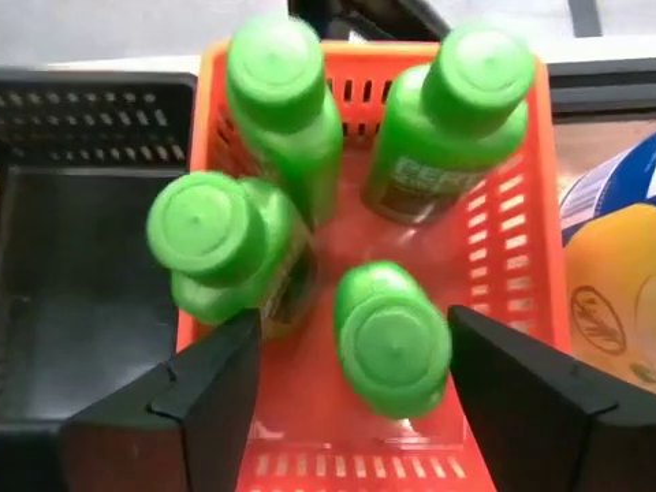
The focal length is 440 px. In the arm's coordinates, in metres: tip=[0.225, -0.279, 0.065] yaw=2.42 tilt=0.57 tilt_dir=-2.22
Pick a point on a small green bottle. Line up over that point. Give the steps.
Small green bottle: at (390, 323)
Spot straight below the gripper: (360, 320)
Error right in the image ≈ 0.004 m
Error up in the image ≈ -0.002 m
Image right, in the arm's axes = (cos(yaw), sin(yaw)) = (cos(2.42), sin(2.42)) = (-0.751, 0.661)
Image up, in the arm's axes = (-sin(yaw), cos(yaw)) = (-0.661, -0.751)
Move = error right · image right + error up · image up = 0.004 · (-0.751, 0.661) + (-0.002) · (-0.661, -0.751) = (-0.002, 0.004) m
Target = tip + move = (0.225, -0.279) + (-0.002, 0.004) = (0.223, -0.275) m
Length of the move = √((-0.002)² + 0.004²) = 0.004 m
Lined up before the move (within 0.02 m)? 0.004 < 0.02, so yes
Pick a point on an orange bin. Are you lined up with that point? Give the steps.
Orange bin: at (481, 257)
Spot straight below the gripper: (360, 320)
Error right in the image ≈ 0.049 m
Error up in the image ≈ 0.026 m
Image right, in the arm's axes = (cos(yaw), sin(yaw)) = (cos(2.42), sin(2.42)) = (-0.751, 0.661)
Image up, in the arm's axes = (-sin(yaw), cos(yaw)) = (-0.661, -0.751)
Move = error right · image right + error up · image up = 0.049 · (-0.751, 0.661) + 0.026 · (-0.661, -0.751) = (-0.054, 0.013) m
Target = tip + move = (0.225, -0.279) + (-0.054, 0.013) = (0.171, -0.266) m
Length of the move = √((-0.054)² + 0.013²) = 0.056 m
Lined up (within 0.02 m)? 0.056 ≥ 0.02, so no
